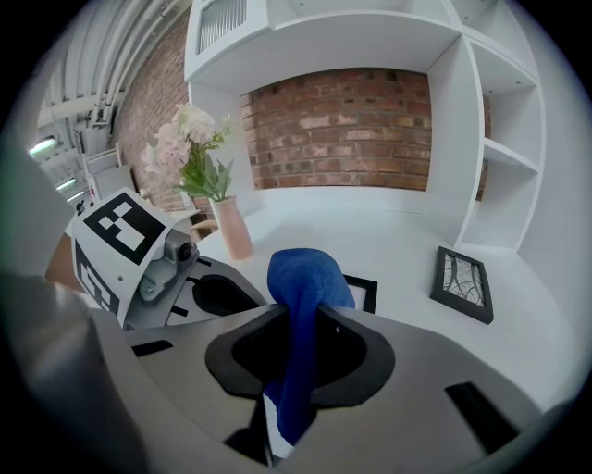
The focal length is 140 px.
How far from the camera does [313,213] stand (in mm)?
494

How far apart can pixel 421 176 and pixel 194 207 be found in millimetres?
1367

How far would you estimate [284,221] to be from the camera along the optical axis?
455 millimetres

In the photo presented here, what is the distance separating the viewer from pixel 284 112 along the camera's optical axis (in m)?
0.463

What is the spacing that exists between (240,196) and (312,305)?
0.551 meters

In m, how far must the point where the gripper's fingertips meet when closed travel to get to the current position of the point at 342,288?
0.043

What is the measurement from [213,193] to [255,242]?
0.553ft

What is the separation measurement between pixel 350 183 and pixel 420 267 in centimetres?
42.6

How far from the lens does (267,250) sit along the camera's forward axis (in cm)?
31.8

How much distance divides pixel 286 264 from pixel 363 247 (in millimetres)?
227

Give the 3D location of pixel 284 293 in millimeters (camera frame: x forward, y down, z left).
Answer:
(103, 45, 15)

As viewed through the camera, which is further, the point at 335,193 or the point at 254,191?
the point at 254,191

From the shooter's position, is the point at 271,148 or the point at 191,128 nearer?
the point at 191,128

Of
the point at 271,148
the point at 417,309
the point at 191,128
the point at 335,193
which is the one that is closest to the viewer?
the point at 191,128

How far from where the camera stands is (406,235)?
0.313 meters

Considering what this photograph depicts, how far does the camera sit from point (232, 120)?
408 mm

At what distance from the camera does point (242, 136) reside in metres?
0.479

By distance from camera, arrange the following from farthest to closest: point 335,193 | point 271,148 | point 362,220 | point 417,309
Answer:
point 271,148, point 335,193, point 362,220, point 417,309

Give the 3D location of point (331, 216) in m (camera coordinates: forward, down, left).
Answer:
(0.456, -0.066, -0.095)

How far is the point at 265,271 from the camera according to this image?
25.4 centimetres

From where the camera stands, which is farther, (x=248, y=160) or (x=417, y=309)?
(x=248, y=160)

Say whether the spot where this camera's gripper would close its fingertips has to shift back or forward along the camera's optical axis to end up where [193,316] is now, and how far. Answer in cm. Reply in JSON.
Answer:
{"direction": "back", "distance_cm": 1.9}

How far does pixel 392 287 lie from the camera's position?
0.192 m

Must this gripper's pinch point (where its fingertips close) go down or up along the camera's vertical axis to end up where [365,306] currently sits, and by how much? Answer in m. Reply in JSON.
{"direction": "down", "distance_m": 0.038}

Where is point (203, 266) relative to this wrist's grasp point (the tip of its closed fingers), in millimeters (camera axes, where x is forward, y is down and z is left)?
(23, -21, 101)

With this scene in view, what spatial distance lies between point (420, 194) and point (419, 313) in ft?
1.450

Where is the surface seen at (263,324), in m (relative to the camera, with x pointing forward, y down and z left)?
(0.070, 0.050, 0.023)
